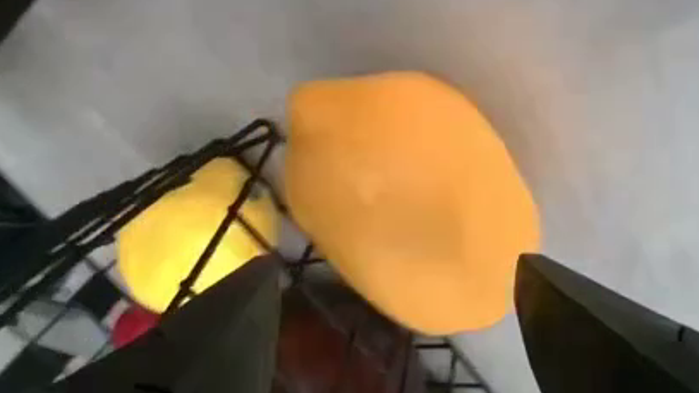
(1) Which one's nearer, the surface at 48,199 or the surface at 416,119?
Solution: The surface at 416,119
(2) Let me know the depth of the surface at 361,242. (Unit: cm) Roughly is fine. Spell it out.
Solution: Thirteen centimetres
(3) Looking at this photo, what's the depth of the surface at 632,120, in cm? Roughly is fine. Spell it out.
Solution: Thirteen centimetres
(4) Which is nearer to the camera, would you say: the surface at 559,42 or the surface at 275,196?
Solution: The surface at 559,42
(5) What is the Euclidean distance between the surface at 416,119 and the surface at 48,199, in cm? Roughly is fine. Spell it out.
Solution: Twenty-eight centimetres
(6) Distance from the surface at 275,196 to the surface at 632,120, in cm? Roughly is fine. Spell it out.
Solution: Thirteen centimetres
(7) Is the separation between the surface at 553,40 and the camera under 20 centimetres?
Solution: Yes
